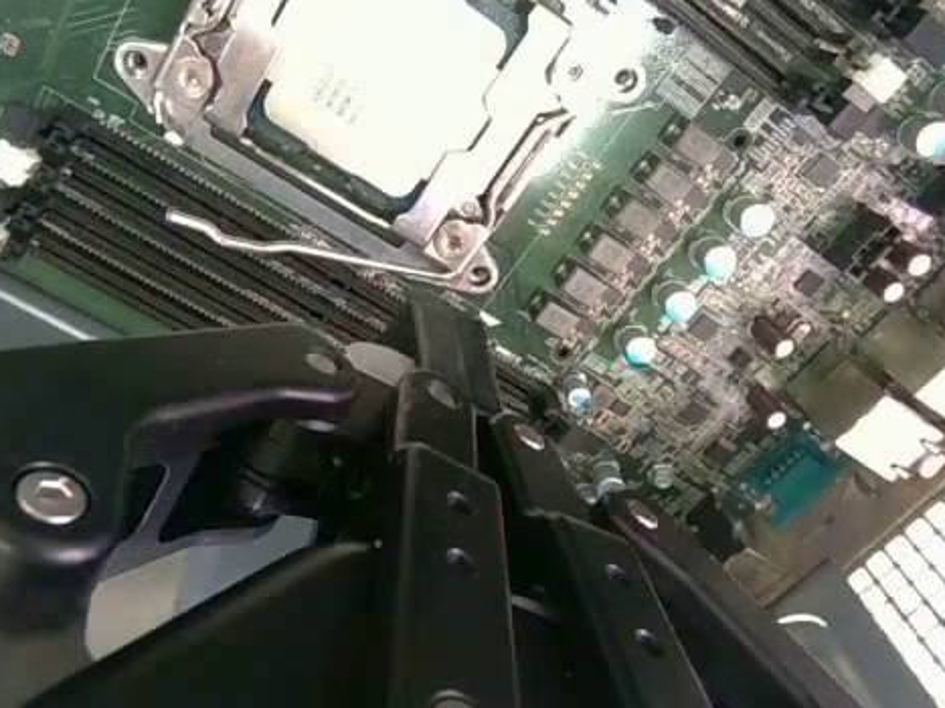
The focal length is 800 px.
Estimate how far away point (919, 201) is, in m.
0.197
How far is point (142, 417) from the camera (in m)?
0.085
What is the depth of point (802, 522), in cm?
22.6
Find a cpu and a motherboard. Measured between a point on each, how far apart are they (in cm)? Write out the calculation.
Cpu: at (379, 67), depth ≈ 17.3 cm
Motherboard: at (707, 286), depth ≈ 20.8 cm
Offset in the image plane ≈ 9.6 cm
Depth offset = 20.8 − 17.3 = 3.5 cm
Total distance = √(offset in the image plane² + depth offset²) = √(9.6² + 3.5²) = 10.2 cm
